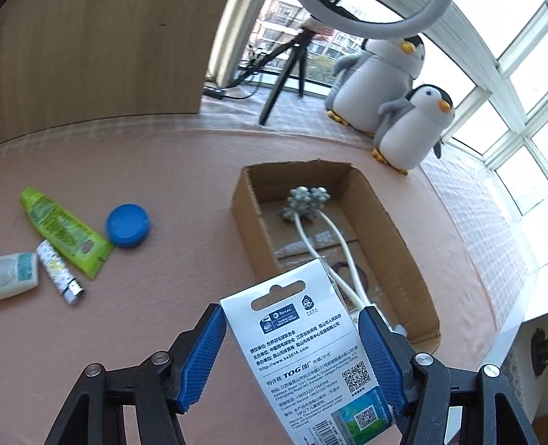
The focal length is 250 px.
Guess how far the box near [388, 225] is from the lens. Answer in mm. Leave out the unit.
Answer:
292
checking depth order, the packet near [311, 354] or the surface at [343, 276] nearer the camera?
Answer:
packet near [311, 354]
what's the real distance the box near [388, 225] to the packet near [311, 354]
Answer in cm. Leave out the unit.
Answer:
23.7
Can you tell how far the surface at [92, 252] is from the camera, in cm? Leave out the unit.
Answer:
20.3
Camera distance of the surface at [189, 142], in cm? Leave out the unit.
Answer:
33.6
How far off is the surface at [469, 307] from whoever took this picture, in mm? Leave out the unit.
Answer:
355
